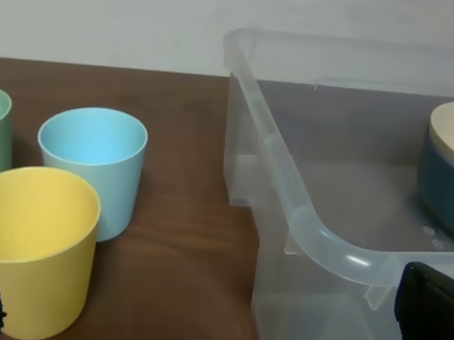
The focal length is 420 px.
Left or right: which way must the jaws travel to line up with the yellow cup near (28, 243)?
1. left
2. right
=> 1
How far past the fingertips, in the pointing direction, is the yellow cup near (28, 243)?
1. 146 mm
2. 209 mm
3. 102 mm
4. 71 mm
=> 1
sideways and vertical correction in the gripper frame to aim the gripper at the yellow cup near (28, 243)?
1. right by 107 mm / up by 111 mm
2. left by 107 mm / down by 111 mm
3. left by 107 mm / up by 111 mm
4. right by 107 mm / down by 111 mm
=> 2
